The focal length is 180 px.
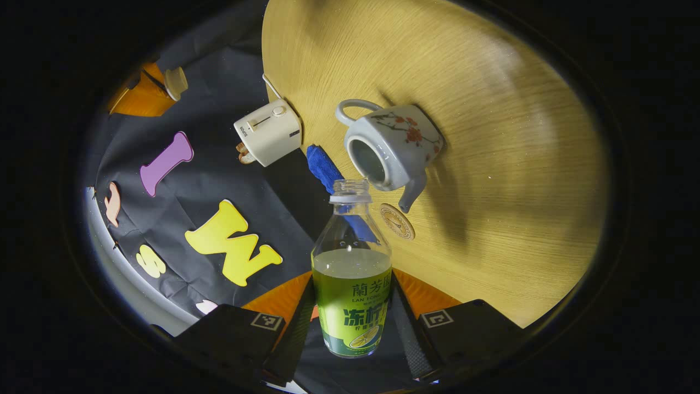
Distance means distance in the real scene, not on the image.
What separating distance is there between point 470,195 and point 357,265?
0.383 feet

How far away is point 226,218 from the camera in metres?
0.52

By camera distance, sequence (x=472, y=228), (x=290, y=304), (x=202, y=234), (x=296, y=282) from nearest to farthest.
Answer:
(x=290, y=304) < (x=296, y=282) < (x=472, y=228) < (x=202, y=234)

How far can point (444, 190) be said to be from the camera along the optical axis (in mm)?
156

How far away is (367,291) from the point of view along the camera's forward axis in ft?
0.31

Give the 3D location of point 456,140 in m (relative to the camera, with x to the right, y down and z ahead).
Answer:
(0.080, -0.049, 0.109)

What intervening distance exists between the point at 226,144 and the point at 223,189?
186 mm

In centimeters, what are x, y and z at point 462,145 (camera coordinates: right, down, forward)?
(8.4, -4.5, 10.7)

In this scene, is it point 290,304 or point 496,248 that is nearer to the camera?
point 290,304

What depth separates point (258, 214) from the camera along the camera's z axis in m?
0.55

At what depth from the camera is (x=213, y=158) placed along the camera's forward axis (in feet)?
1.58

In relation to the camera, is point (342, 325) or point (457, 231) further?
point (457, 231)

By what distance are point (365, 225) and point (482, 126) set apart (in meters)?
0.11

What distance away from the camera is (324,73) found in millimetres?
182

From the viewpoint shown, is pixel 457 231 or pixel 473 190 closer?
pixel 473 190

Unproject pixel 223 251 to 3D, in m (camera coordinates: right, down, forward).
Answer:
(-0.483, 0.231, 0.511)

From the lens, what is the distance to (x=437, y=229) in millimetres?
208

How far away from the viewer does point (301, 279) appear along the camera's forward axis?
114 mm

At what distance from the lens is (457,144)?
110mm

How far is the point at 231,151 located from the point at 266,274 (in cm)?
53.8

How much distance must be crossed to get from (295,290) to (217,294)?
0.81 m

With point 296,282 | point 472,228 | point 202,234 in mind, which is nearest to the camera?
point 296,282

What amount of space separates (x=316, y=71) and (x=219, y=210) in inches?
23.16
